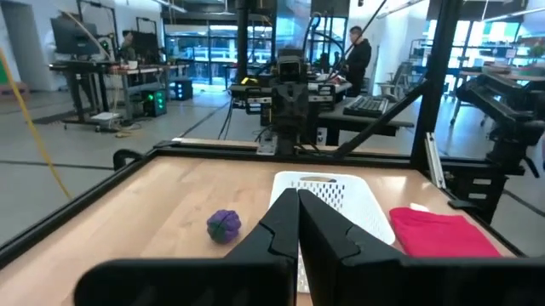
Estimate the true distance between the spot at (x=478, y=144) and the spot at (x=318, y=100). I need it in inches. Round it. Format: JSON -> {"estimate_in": 128}
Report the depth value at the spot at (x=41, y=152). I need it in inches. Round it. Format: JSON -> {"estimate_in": 111}
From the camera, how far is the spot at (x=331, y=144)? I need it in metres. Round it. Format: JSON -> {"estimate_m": 1.07}
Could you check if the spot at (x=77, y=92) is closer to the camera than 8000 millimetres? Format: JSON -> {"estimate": true}
